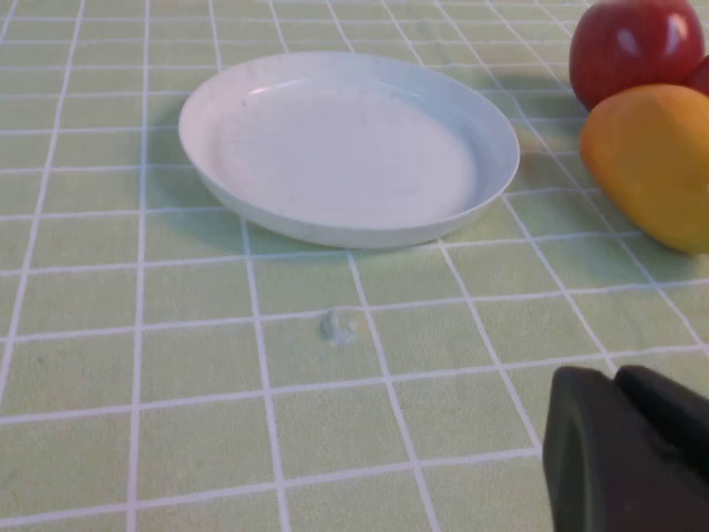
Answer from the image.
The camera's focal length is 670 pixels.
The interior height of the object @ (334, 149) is 1.7 centimetres.
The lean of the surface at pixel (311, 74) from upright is 43 degrees.
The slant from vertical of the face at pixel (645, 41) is 30 degrees.
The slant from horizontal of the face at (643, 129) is 42 degrees.
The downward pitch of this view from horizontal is 41 degrees.
